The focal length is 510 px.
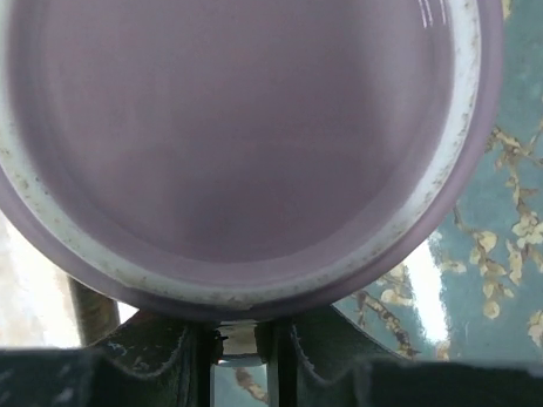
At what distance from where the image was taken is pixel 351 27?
0.07 meters

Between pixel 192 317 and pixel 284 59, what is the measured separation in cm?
4.8

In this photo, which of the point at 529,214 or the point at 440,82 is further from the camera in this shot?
the point at 529,214

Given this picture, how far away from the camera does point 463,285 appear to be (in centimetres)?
22.6

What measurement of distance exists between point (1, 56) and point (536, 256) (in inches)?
8.64

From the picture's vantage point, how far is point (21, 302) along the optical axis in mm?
247

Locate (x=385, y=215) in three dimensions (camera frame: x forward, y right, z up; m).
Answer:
(0.077, 0.017, -0.002)

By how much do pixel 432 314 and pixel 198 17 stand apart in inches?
7.65

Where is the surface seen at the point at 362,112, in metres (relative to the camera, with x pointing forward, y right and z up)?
(0.075, 0.013, 0.014)

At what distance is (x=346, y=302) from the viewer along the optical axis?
230mm

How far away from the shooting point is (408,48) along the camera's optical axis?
73 mm

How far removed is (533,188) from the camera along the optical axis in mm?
215

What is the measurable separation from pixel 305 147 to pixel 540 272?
18.8 centimetres

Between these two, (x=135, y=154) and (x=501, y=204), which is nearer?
(x=135, y=154)

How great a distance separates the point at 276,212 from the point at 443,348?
18.4cm

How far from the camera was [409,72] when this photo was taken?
73 millimetres

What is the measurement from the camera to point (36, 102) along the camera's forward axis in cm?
7.3

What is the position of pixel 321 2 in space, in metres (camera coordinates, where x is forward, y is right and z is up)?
(0.071, 0.007, 0.028)

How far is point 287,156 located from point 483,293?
7.14 inches

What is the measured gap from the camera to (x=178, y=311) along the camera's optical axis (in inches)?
3.62

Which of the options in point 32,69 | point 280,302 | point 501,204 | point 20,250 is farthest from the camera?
point 20,250

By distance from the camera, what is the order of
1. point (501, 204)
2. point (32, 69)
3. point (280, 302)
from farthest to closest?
point (501, 204) > point (280, 302) > point (32, 69)

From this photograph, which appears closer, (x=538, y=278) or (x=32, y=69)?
(x=32, y=69)
